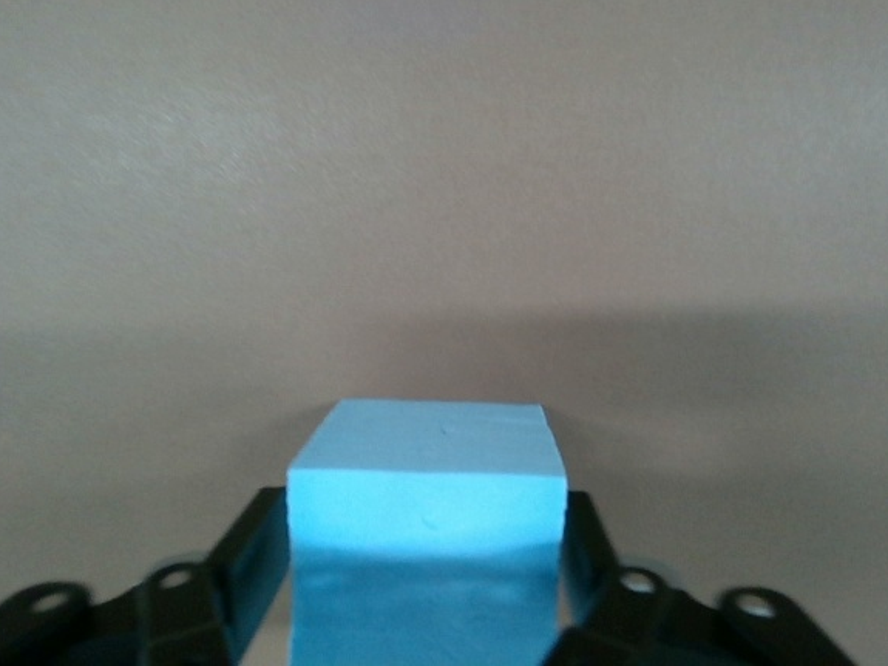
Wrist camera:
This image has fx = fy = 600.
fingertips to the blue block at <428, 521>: 4.0 centimeters.
